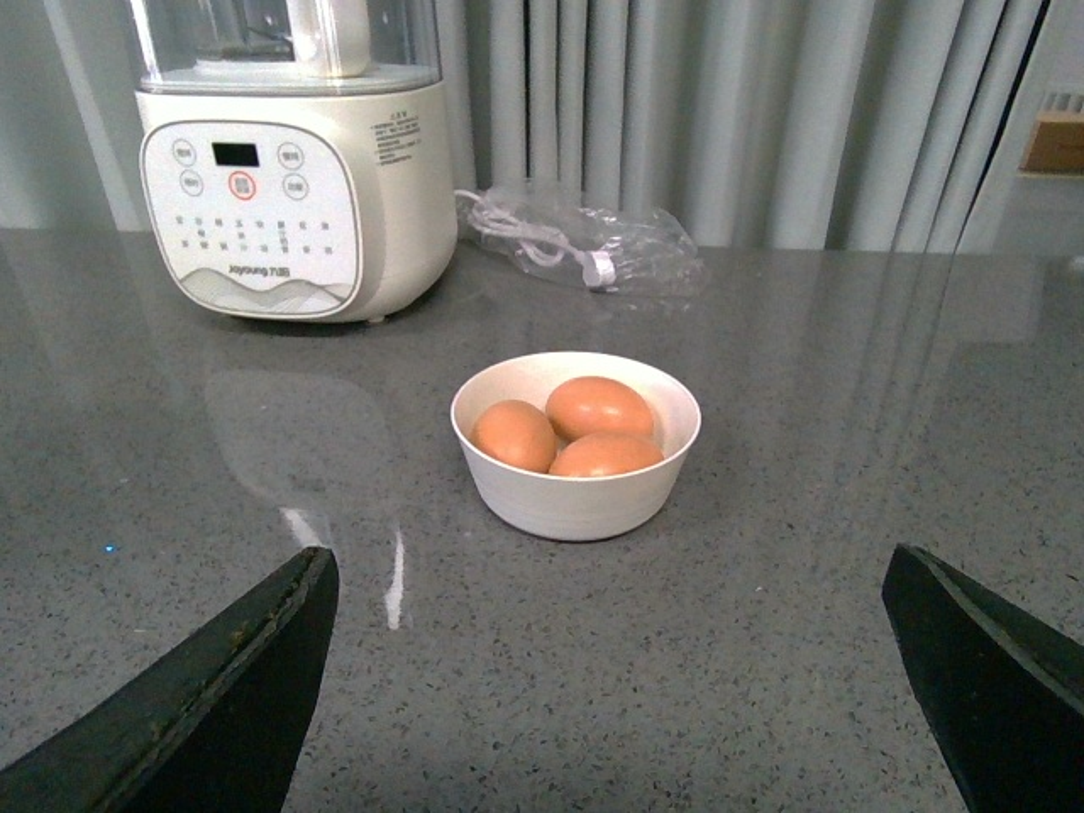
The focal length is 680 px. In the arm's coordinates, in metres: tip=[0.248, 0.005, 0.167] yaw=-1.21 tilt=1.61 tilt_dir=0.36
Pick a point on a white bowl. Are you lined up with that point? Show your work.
White bowl: pixel (569, 508)
Going straight down, the gripper lands: below the picture
Gap right in the picture ~ 0.001 m
Gap up in the picture ~ 0.159 m
Picture right, in the arm's axes = (cos(yaw), sin(yaw)) = (cos(-1.21), sin(-1.21)) = (0.353, -0.936)
Picture up, in the arm's axes = (-sin(yaw), cos(yaw)) = (0.936, 0.353)
Move = gap right * picture right + gap up * picture up = 0.001 * (0.353, -0.936) + 0.159 * (0.936, 0.353) = (0.149, 0.055) m
Goal = tip + move = (0.248, 0.005) + (0.149, 0.055) = (0.397, 0.060) m
Length of the move = sqrt(0.149**2 + 0.055**2) = 0.159 m
Lined up (within 0.02 m)? 0.159 >= 0.02, so no
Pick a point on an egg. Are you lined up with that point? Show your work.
Egg: pixel (514, 432)
Going straight down, the gripper lands: below the picture
Gap right in the picture ~ -0.025 m
Gap up in the picture ~ 0.198 m
Picture right, in the arm's axes = (cos(yaw), sin(yaw)) = (cos(-1.21), sin(-1.21)) = (0.353, -0.936)
Picture up, in the arm's axes = (-sin(yaw), cos(yaw)) = (0.936, 0.353)
Move = gap right * picture right + gap up * picture up = -0.025 * (0.353, -0.936) + 0.198 * (0.936, 0.353) = (0.177, 0.093) m
Goal = tip + move = (0.248, 0.005) + (0.177, 0.093) = (0.425, 0.098) m
Length of the move = sqrt(0.177**2 + 0.093**2) = 0.200 m
Lined up (within 0.02 m)? 0.200 >= 0.02, so no
